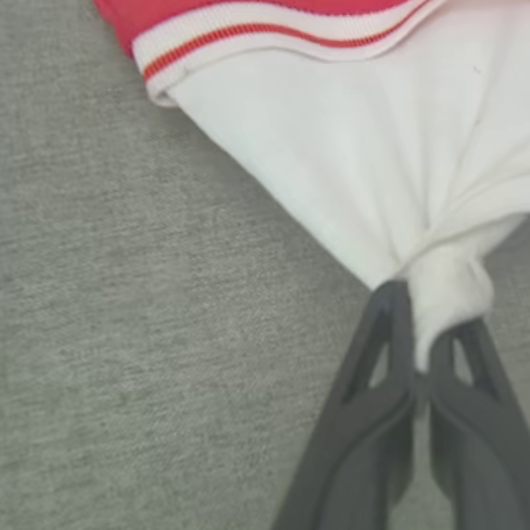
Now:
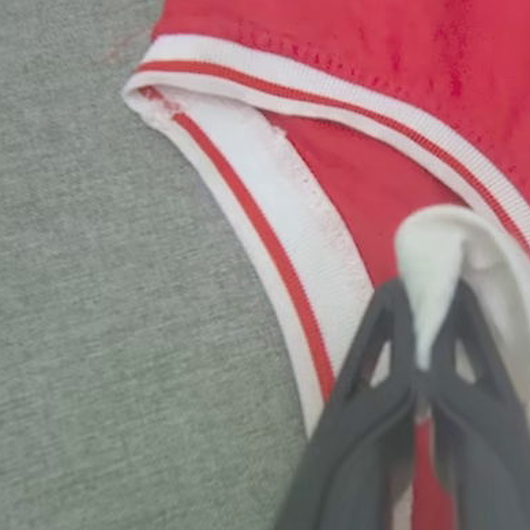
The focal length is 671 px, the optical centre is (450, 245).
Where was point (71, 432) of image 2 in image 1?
[38, 133]
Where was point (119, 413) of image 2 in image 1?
[80, 124]
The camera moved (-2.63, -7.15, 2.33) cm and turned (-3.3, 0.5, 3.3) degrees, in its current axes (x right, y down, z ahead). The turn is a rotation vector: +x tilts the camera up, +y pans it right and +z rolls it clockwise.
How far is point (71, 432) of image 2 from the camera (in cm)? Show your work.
Same point in image 1: (38, 133)
Lens distortion: too large to triangulate
Estimated depth: about 14.0 cm
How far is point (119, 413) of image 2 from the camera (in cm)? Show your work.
Same point in image 1: (80, 124)
Lens distortion: small
Corrected for the turn = (80, 124) rotated by (3.3, -0.5, -3.3) degrees = (60, 105)
Shift in y = 105 - 413 = -308 px
Pixels from centre = 105 - 245 = -140 px
Depth = (focal length * move down - pixels from centre * move ahead) / shift = (671 * (-7.15) - (-140) * 2.33) / (-308) = (-4797.65 - (-326.2)) / (-308) = -4471.45 / (-308) = 14.5 cm
